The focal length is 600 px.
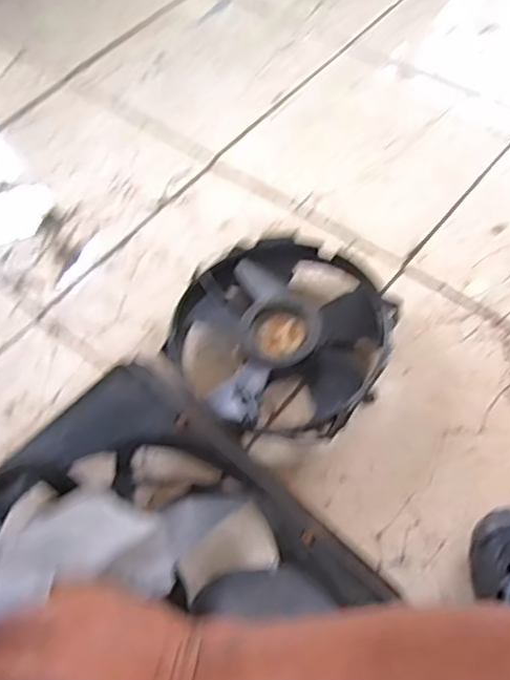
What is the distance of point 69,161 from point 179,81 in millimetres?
260

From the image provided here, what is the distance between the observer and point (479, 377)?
80.6 centimetres

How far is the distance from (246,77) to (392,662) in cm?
108.4

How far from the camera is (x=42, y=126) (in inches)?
43.73

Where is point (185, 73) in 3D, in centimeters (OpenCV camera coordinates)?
(-12.9, -49.7, 115.4)

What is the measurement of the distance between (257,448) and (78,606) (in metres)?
0.437

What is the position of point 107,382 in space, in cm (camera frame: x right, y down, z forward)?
(-18.4, 5.4, 76.7)

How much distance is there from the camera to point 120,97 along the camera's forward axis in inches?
44.57

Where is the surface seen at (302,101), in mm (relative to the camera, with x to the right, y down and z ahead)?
(90, -443, 1133)

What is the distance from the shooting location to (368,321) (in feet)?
2.708

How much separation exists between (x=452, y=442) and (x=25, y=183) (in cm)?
83.0

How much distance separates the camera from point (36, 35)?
124.2cm

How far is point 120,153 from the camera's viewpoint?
108.3 cm

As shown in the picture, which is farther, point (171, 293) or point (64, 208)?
point (64, 208)

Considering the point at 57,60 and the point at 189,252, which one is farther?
the point at 57,60

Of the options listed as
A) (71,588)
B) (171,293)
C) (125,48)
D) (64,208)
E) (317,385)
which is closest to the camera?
(71,588)

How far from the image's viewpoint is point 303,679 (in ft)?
1.010

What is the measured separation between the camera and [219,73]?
115.3cm

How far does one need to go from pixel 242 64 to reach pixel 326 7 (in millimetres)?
222

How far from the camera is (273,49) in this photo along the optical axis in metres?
1.173

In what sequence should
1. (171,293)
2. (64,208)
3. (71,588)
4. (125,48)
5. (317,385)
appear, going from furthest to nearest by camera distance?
(125,48), (64,208), (171,293), (317,385), (71,588)

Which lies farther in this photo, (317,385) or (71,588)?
(317,385)
